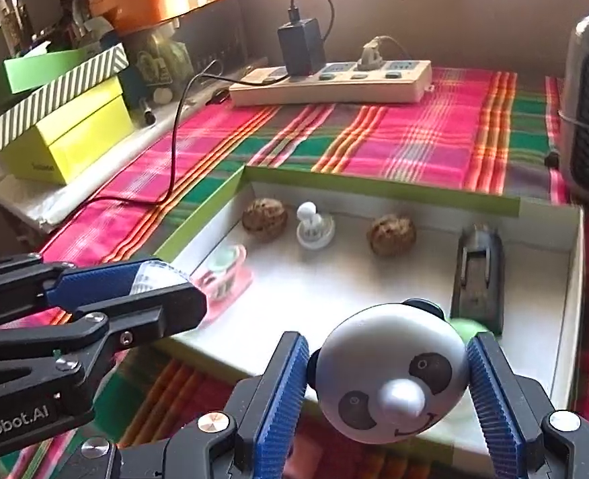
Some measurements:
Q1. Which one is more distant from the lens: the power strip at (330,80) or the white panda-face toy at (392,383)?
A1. The power strip.

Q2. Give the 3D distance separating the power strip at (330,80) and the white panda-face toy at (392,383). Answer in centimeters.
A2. 40.8 cm.

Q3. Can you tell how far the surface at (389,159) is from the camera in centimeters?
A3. 33.0 cm.

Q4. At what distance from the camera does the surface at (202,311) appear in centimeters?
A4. 15.9 cm.

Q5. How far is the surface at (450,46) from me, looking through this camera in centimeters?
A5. 50.7 cm.

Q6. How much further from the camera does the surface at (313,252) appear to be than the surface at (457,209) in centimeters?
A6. 3.6 cm.

